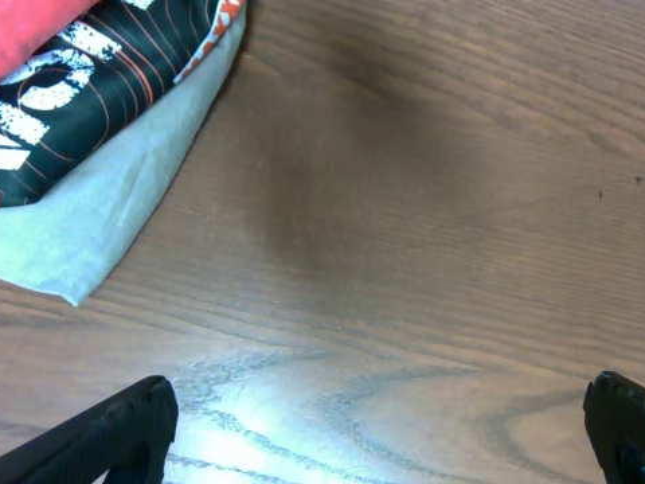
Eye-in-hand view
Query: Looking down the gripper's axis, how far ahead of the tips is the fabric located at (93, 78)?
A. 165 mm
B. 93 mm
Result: A. 165 mm
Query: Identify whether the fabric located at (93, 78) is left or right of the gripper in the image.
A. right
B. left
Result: B. left
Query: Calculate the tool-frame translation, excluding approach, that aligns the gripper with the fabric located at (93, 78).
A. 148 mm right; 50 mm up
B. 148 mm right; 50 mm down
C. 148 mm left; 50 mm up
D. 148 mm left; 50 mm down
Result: C. 148 mm left; 50 mm up
